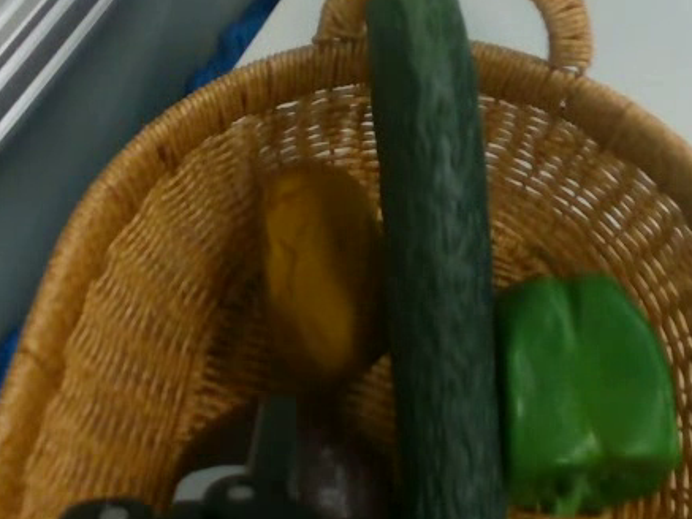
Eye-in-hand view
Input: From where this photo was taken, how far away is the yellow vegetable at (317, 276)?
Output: 35.4cm
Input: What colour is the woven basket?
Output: The basket is a golden tan brown.
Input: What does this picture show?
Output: A woven basket holds a long cucumber, a green bell pepper, a yellowish-orange item and a dark item partly hidden by the gripper.
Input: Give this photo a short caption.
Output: Produce in a wicker basket
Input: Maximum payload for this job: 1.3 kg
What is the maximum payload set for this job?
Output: The maximum payload is 1.3 kg.
